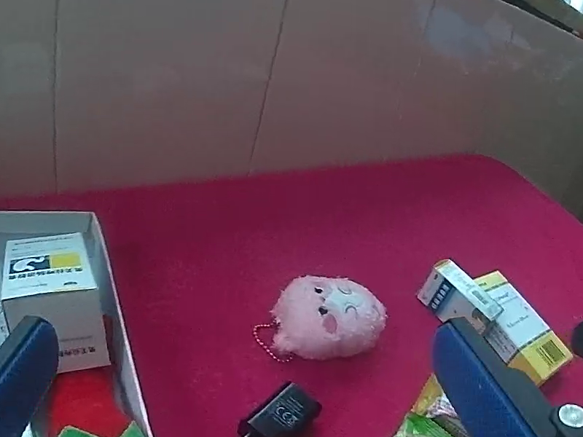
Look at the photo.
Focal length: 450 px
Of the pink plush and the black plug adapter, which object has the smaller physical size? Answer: the black plug adapter
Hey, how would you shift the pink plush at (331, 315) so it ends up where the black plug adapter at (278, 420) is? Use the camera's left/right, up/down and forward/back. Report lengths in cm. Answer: left by 3.6 cm, down by 4.8 cm, back by 4.9 cm
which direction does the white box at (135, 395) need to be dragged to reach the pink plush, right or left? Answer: right
